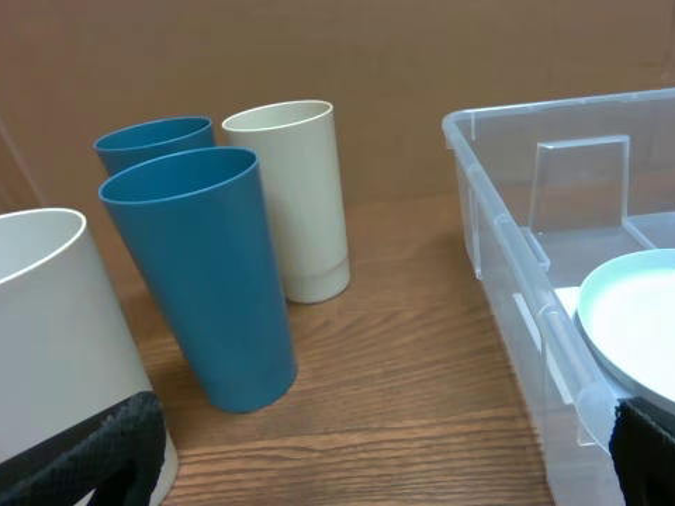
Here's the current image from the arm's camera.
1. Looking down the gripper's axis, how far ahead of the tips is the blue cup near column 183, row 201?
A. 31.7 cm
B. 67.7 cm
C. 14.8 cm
C.
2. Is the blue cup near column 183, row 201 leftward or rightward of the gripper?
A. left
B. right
A.
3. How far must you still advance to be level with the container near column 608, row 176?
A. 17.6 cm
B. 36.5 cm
B.
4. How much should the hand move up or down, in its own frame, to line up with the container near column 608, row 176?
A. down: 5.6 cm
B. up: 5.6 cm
A.
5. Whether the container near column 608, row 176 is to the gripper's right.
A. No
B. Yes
B.
